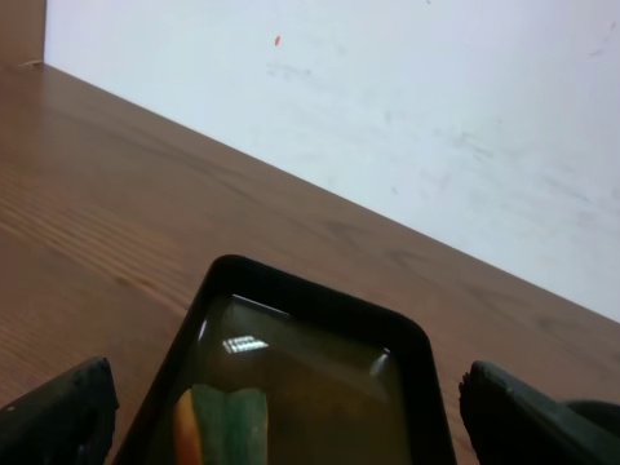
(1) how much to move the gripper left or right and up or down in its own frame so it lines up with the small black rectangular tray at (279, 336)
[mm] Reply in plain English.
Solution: It's 7 mm to the left and 155 mm down in the gripper's frame.
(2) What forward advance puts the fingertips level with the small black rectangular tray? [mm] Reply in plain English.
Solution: 201 mm ahead.
